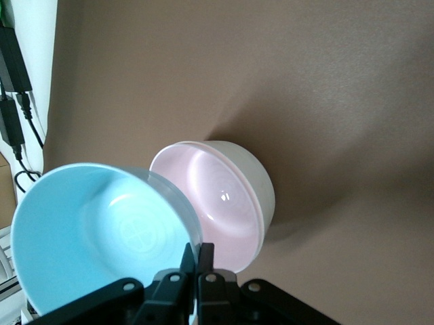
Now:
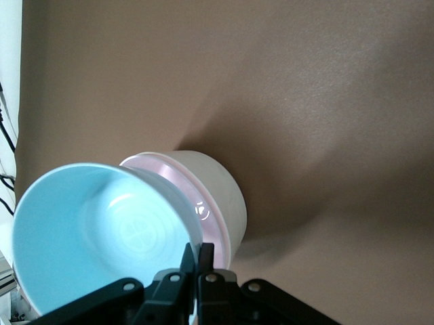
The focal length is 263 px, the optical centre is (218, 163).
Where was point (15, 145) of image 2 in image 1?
[43, 142]
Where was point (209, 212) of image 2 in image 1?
[245, 194]
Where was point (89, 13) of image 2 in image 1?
[122, 15]
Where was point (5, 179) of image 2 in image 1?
[31, 175]
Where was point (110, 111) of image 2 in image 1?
[140, 106]
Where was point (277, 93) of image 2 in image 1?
[306, 85]
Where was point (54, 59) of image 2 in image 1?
[86, 59]
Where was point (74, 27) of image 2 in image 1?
[108, 28]
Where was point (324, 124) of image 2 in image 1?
[351, 112]
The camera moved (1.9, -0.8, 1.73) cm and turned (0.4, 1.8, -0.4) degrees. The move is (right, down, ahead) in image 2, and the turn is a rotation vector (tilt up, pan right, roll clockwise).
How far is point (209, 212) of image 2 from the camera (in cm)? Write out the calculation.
In image 1: (245, 194)
Lens distortion: small
Corrected for the turn = (245, 194) rotated by (-0.4, -1.8, 0.4) degrees = (236, 196)
Disparity in x = 236 - 209 = 27 px
Pixels from centre = 236 - 218 = 18 px
Depth = (focal length × move right - pixels from centre × move ahead) / disparity = (263 × 1.9 - 18 × 1.73) / 27 = (499.7 - 31.14) / 27 = 468.56 / 27 = 17.4 cm
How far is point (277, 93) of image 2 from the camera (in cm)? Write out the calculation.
In image 1: (306, 85)
Lens distortion: small
Corrected for the turn = (306, 85) rotated by (-0.4, -1.8, 0.4) degrees = (297, 88)
Disparity in x = 297 - 277 = 20 px
Pixels from centre = 297 - 218 = 79 px
Depth = (focal length × move right - pixels from centre × move ahead) / disparity = (263 × 1.9 - 79 × 1.73) / 20 = (499.7 - 136.67) / 20 = 363.03 / 20 = 18.2 cm
